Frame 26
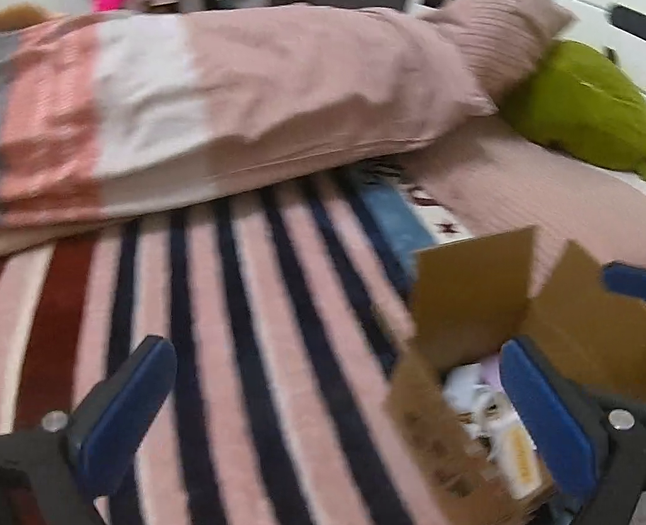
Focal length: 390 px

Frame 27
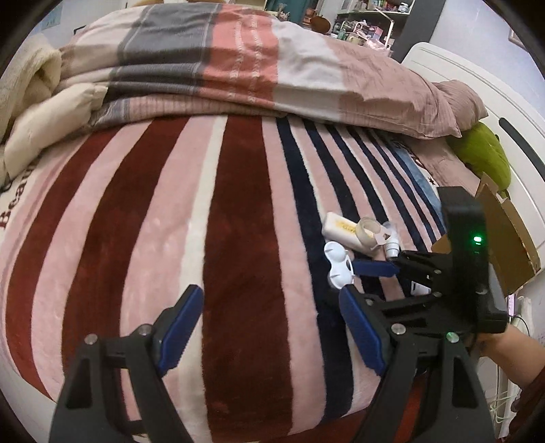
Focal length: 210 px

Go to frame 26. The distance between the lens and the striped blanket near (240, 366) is 36.9 centimetres.
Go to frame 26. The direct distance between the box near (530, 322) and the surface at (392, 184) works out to 37.5 centimetres.
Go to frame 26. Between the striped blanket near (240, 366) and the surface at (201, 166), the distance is 27.7 centimetres.
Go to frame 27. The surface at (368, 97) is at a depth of 39.7 centimetres.
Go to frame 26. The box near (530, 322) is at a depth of 32.4 centimetres.
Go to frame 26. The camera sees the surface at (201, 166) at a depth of 49.5 centimetres.
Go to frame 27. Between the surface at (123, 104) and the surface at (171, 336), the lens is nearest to the surface at (171, 336).
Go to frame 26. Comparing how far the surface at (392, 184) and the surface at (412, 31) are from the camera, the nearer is the surface at (412, 31).
